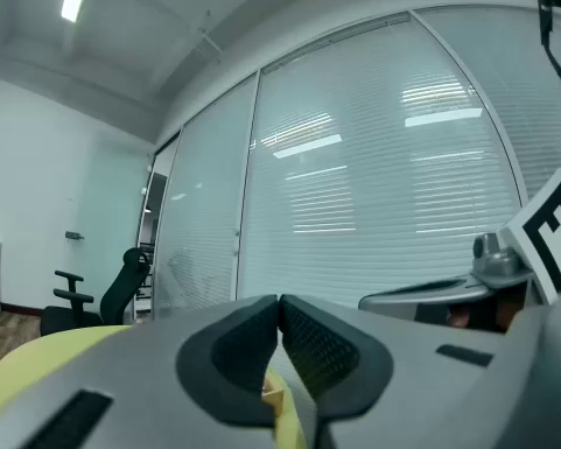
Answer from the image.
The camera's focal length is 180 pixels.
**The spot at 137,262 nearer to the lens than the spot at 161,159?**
yep

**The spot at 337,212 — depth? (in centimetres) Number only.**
59.9

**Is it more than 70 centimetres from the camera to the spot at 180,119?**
yep

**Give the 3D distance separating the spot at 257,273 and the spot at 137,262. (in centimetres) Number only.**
94.1

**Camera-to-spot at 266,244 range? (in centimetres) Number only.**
73.6

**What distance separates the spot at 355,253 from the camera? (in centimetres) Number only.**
54.9

